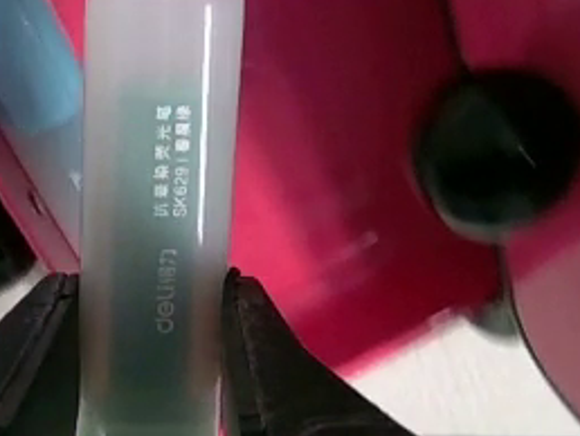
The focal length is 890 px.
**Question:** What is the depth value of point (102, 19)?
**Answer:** It's about 13.0 cm away.

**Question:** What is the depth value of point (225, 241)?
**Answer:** It's about 14.2 cm away.

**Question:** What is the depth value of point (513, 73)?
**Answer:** It's about 15.7 cm away.

